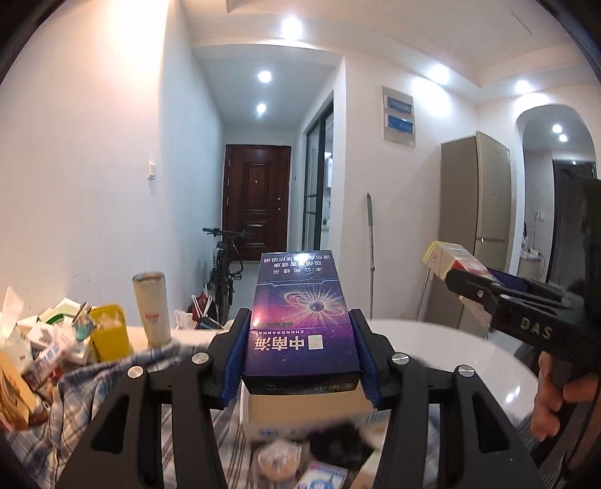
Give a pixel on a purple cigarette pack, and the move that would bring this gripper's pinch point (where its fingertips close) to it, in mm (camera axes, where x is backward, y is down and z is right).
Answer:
[300,327], offset (28, -1, 0)

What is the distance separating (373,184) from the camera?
63.88 inches

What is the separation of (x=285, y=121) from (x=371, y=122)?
7.471 ft

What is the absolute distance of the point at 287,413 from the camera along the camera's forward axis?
1.023ft

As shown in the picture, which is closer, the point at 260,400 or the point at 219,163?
the point at 260,400

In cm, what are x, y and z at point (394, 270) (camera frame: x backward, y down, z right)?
(-177.8, 13.1, 77.5)

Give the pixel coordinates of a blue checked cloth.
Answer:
(82,383)

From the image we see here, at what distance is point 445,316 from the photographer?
1.668m

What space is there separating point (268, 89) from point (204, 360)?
2933 millimetres

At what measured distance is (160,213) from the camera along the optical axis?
4.423 ft

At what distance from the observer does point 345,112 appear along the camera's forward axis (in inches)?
59.04

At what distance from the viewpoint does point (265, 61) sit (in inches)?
61.58

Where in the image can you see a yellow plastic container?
(109, 331)

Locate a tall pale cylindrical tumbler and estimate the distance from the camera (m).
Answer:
(151,308), 0.431 m

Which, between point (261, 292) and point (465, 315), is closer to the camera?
point (261, 292)

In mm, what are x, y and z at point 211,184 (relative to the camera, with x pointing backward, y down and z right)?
(-2958, -977, -1242)

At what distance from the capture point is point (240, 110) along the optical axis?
2.848m

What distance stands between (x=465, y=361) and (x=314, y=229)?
2405 millimetres

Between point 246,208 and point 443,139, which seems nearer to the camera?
point 443,139

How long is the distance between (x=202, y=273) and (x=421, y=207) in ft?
8.157

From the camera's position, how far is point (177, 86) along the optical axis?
1.168 m
